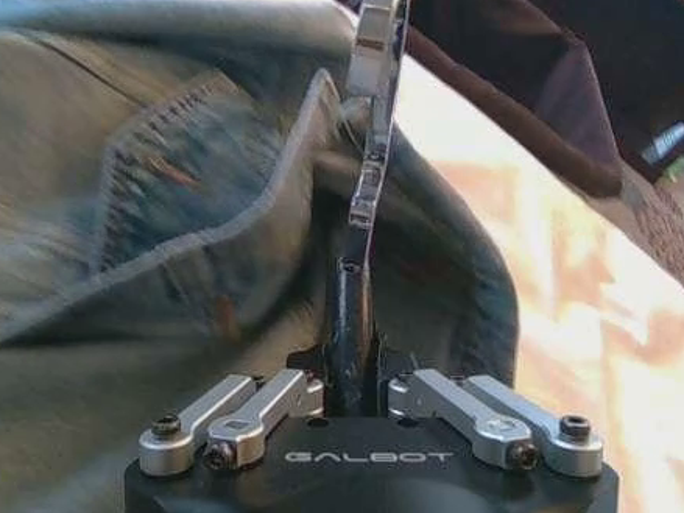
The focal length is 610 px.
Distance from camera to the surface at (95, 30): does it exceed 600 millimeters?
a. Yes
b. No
b
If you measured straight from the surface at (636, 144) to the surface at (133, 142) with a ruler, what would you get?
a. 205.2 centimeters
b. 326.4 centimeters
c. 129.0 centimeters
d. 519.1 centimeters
b
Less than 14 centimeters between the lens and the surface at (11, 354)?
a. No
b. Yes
a
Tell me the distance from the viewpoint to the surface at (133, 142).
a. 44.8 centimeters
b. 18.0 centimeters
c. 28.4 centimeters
c
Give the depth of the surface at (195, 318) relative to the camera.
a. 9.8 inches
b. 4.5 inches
a
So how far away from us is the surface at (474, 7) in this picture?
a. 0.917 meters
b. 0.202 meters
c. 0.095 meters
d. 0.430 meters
a
